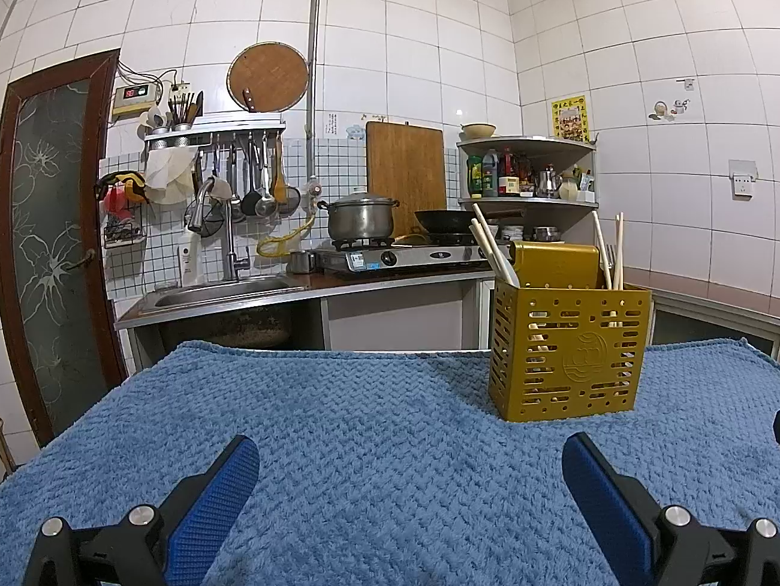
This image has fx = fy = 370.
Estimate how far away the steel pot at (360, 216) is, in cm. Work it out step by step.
Physical span ≈ 16.5 cm
Edges: (357, 192), (360, 239)
Span in the image = √((360 − 357)² + (239 − 192)²) = 47 px
Distance = focal length × physical span / span in the image = 370 × 16.5 / 47 = 129.9 cm
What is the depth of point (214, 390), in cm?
39.9
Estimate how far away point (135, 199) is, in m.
1.065
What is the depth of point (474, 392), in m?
0.398
